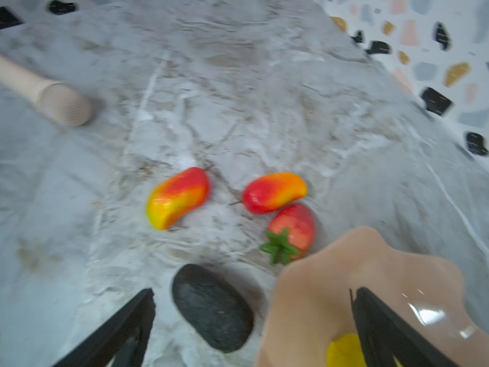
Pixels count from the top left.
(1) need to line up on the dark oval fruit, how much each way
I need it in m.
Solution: Left: 0.043 m, down: 0.099 m
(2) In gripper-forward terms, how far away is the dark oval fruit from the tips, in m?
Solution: 0.065 m
